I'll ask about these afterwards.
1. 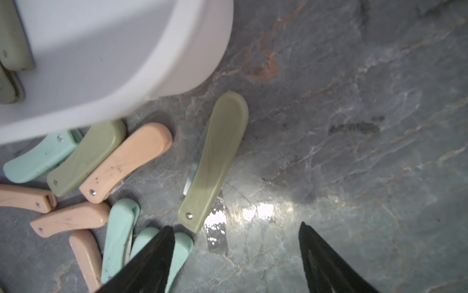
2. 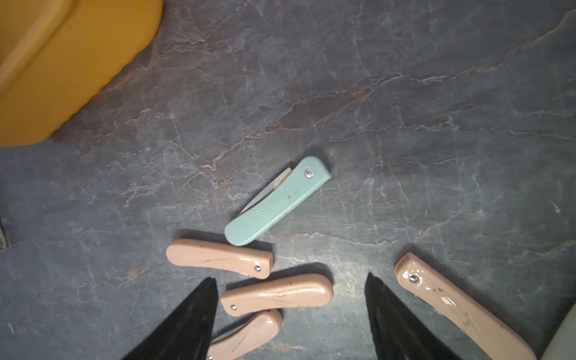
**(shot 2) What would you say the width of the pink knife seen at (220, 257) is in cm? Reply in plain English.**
2.1 centimetres or so.

